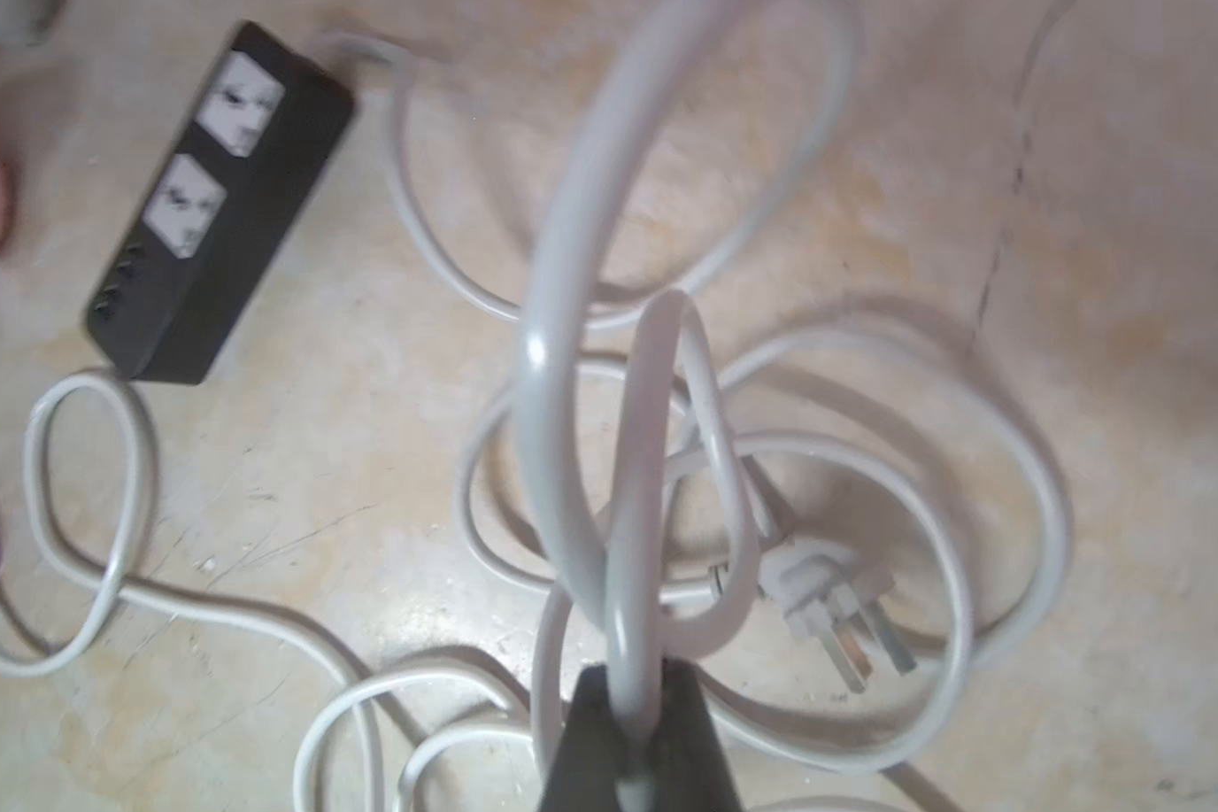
1. How long is the black power strip seen at x=267, y=116 (centimetres)?
15.7 centimeters
2. Which is closer to the camera if you compare the plug seen at x=828, y=589 and the black power strip seen at x=267, y=116?
the plug
